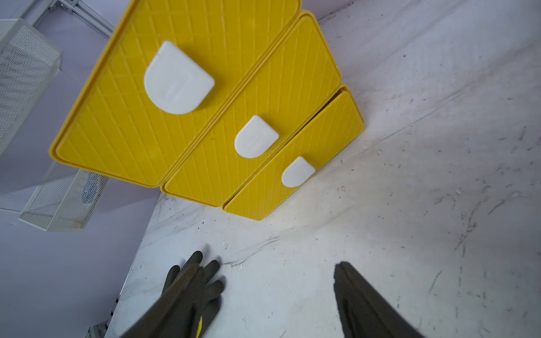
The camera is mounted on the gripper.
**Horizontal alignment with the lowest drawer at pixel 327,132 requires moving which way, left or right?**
Right

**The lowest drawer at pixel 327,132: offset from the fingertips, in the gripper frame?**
Right 6.4 centimeters / up 2.6 centimeters / forward 13.7 centimeters

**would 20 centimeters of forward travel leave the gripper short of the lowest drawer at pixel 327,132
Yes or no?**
No

